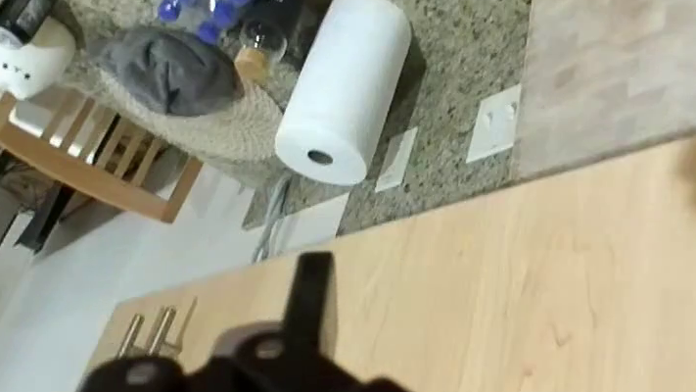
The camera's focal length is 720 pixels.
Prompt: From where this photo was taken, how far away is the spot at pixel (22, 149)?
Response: 1.713 m

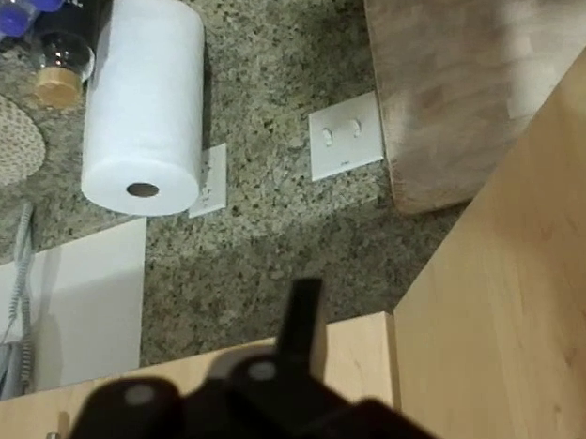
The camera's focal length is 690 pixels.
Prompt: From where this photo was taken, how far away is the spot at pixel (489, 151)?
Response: 0.823 m

